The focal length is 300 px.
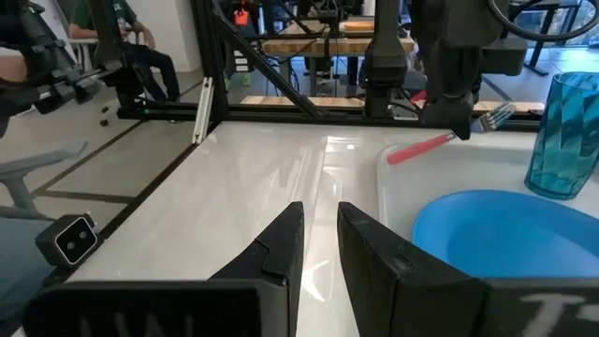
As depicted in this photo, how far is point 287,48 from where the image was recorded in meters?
1.68

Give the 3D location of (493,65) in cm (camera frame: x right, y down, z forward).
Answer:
(22.7, -12.0, 35.2)

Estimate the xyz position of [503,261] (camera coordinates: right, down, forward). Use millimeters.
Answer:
(230, 105, 340)

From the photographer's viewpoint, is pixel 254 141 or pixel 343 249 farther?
pixel 254 141

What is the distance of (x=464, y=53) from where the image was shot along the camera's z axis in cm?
31.9

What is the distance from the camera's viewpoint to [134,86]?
2.460 feet

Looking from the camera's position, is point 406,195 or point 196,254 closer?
point 196,254

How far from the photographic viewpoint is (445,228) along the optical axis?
37.9 centimetres

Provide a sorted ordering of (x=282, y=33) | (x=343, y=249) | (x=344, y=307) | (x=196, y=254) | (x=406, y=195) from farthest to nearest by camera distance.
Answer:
(x=282, y=33) > (x=406, y=195) > (x=196, y=254) > (x=344, y=307) > (x=343, y=249)

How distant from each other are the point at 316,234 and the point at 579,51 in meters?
5.83

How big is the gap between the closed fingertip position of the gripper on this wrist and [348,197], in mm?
358

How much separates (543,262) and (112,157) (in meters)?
2.77

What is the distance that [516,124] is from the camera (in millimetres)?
625

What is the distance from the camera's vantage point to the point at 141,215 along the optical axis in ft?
1.45

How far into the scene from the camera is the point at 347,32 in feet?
5.52

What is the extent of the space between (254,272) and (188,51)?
170.44 inches

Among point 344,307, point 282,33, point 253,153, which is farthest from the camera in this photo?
point 282,33

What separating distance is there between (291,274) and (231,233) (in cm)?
35.2

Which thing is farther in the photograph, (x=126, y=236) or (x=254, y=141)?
(x=254, y=141)

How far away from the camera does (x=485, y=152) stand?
549mm

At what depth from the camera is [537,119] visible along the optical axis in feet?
2.11

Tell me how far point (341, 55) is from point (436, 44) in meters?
1.42

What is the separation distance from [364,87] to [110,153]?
2511mm

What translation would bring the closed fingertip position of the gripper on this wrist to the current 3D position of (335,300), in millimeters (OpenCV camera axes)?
(27, 117, 202)

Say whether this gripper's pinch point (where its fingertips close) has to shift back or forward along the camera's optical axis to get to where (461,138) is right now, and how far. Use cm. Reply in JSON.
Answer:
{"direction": "forward", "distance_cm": 24.3}

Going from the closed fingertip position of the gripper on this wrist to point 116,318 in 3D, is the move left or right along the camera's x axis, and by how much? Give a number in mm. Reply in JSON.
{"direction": "left", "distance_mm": 32}

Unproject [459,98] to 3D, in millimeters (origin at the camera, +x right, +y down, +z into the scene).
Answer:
(186, -80, 351)
